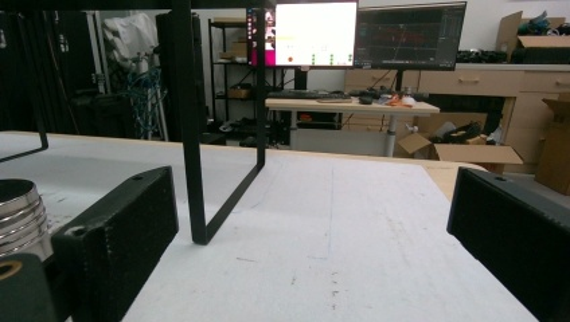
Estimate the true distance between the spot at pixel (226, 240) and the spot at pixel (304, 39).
Roughly 155.0 centimetres.

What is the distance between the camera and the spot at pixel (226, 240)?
Somewhere near 23.4 centimetres.

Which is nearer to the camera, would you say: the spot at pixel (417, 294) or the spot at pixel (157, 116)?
The spot at pixel (417, 294).

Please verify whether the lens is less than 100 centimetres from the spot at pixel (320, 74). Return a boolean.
false

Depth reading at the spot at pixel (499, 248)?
7.8 centimetres, roughly.

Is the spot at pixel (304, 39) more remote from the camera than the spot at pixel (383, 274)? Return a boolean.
true

